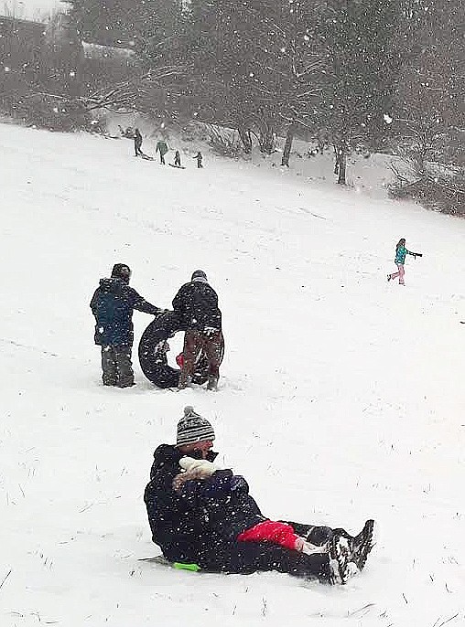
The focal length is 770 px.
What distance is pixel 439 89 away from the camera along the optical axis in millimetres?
42938

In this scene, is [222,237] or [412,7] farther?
[412,7]

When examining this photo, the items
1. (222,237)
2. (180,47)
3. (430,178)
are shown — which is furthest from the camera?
(180,47)

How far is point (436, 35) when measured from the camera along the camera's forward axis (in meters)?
45.9

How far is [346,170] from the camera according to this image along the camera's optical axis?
45.0m

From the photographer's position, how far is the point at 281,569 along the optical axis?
16.9ft

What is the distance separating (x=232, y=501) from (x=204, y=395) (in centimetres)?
576

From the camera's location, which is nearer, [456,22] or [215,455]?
[215,455]

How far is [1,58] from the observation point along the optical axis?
48906 mm

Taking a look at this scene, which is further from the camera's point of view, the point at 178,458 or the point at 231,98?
the point at 231,98

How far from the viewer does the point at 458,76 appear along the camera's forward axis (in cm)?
4319

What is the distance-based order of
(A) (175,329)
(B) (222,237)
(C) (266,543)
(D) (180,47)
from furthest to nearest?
(D) (180,47) → (B) (222,237) → (A) (175,329) → (C) (266,543)

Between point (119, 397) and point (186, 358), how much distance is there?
44.2 inches

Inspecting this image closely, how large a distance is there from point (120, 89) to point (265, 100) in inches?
411

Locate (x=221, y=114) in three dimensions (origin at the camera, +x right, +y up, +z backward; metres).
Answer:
(-0.65, 12.23, -47.00)

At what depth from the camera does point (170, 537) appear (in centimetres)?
534

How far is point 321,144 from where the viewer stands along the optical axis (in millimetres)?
45062

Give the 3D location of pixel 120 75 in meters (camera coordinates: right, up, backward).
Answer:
(-7.56, 16.07, -51.59)

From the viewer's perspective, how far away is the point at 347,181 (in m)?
43.4

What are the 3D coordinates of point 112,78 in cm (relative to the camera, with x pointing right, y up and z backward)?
(-808, 1583, -5141)

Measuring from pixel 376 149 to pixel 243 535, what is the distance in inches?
1603

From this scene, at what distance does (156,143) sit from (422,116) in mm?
15406

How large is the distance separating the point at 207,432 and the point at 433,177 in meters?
38.7
